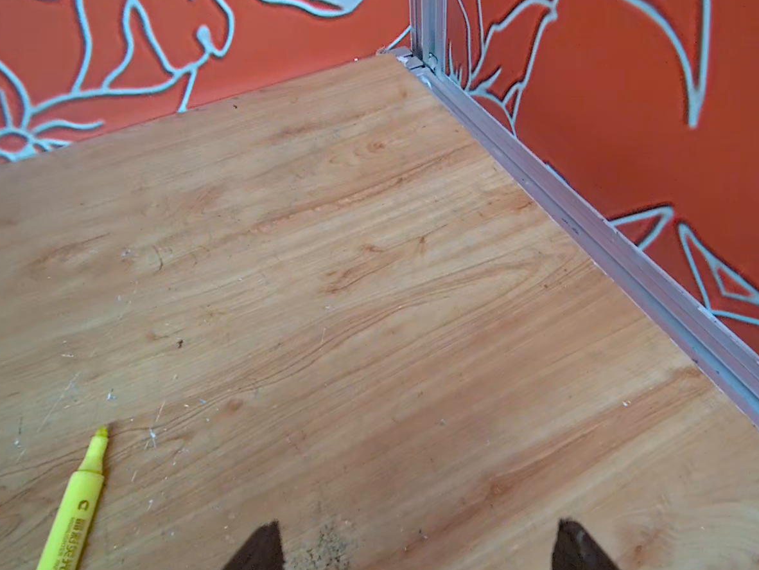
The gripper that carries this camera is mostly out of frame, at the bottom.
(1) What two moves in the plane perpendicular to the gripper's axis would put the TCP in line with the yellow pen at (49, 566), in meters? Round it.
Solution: Move the gripper 0.17 m to the left and 0.11 m down.
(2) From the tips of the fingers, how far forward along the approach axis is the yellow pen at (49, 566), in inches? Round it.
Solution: Still 3 in.
